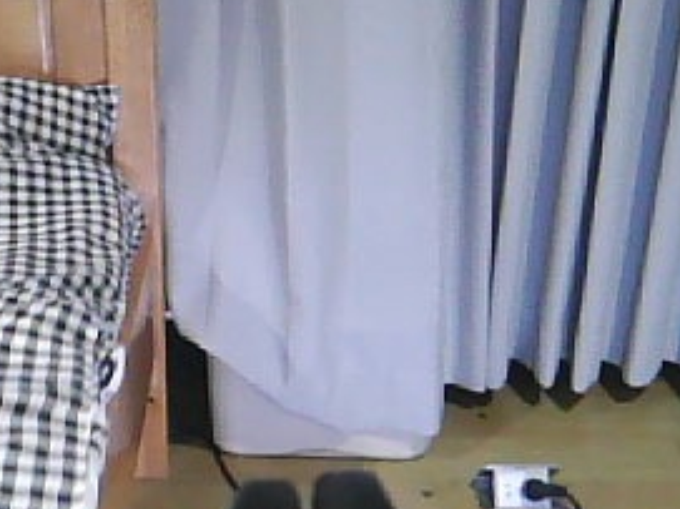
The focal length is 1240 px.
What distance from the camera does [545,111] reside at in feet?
6.123

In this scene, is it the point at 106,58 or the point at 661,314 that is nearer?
the point at 106,58

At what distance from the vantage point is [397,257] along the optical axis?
68.83 inches

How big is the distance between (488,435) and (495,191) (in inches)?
15.04

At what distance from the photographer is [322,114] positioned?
65.97 inches

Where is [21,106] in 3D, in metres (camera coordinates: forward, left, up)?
(1.516, 0.391, 0.182)

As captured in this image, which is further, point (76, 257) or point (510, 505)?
point (510, 505)

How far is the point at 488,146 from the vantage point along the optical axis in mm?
1837

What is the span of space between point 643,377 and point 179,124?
867 mm

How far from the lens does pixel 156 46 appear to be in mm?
1560

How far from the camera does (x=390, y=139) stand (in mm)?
1707

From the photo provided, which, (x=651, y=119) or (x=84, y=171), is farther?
(x=651, y=119)

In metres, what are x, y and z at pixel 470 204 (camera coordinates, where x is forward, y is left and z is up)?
(1.866, -0.195, 0.075)

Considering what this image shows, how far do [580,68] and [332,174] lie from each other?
1.338 feet

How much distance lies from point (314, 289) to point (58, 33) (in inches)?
19.22

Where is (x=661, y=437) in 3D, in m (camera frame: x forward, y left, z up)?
(1.965, -0.499, -0.285)

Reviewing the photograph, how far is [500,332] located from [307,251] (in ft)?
1.362

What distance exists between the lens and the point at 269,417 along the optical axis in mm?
1815

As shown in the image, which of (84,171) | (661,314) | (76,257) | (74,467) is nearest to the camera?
(74,467)

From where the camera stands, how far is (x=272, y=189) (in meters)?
1.689

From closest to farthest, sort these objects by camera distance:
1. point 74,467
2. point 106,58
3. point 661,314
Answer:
1. point 74,467
2. point 106,58
3. point 661,314

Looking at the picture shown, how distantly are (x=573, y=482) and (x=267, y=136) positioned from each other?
2.238 feet

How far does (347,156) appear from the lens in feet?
5.628
